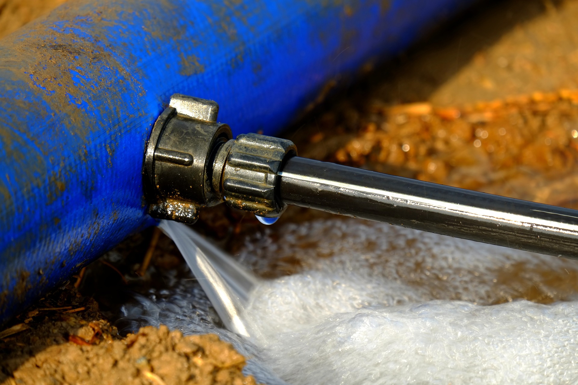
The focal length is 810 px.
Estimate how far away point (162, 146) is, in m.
0.264
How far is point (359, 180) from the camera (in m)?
0.259
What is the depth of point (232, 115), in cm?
30.0
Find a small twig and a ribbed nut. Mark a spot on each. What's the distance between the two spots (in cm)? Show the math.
Small twig: pixel (150, 251), depth ≈ 31.2 cm
Ribbed nut: pixel (255, 173), depth ≈ 26.0 cm
Difference in the image plane ≈ 5.2 cm
Depth difference = 31.2 - 26.0 = 5.2 cm
Total distance = sqrt(difference in the image plane^2 + depth difference^2) = sqrt(5.2^2 + 5.2^2) = 7.4 cm
